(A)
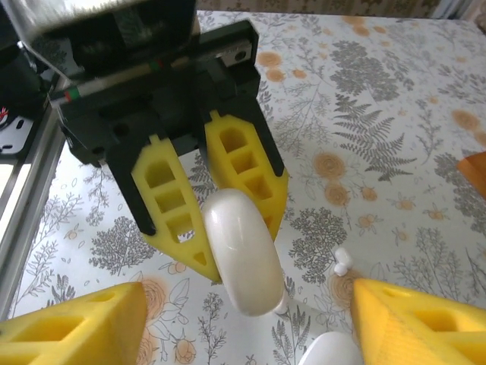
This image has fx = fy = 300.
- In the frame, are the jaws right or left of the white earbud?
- Left
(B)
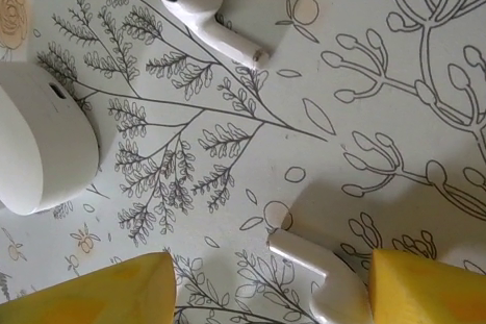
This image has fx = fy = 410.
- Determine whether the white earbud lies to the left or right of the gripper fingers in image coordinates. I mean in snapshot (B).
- Right
